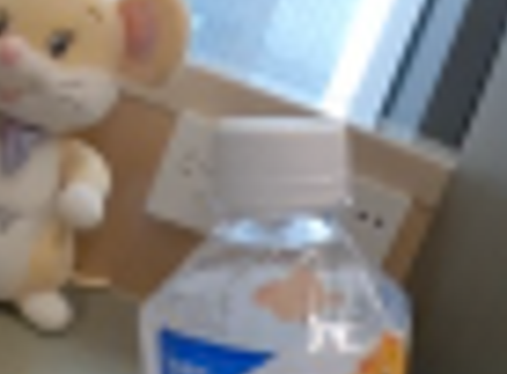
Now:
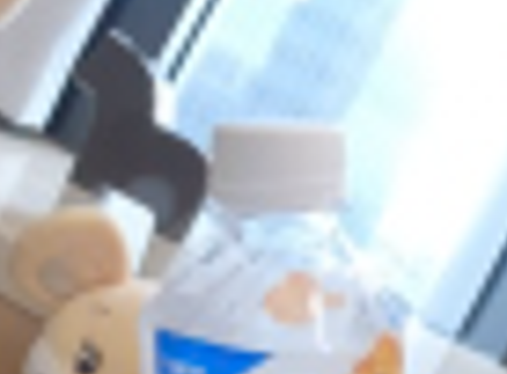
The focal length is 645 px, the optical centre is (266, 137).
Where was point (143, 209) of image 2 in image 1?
out of view
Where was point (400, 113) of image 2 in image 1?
out of view
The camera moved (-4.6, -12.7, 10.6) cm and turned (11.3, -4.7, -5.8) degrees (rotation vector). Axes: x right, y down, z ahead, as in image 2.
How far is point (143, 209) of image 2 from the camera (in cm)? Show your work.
In image 1: out of view, so can't triangulate
Estimated depth ≈ 46.0 cm
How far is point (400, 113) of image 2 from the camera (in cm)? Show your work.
In image 1: out of view, so can't triangulate
Estimated depth ≈ 109.0 cm
